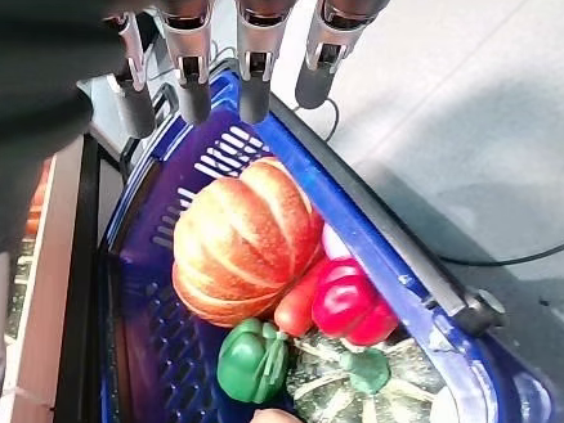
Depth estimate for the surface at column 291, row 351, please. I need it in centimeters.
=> 45.9 centimeters
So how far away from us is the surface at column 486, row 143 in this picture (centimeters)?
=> 60.2 centimeters
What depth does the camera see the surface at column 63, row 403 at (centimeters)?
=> 34.5 centimeters
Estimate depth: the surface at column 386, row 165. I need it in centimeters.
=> 67.9 centimeters
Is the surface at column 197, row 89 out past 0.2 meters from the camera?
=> nope
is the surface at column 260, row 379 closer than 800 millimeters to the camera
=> yep
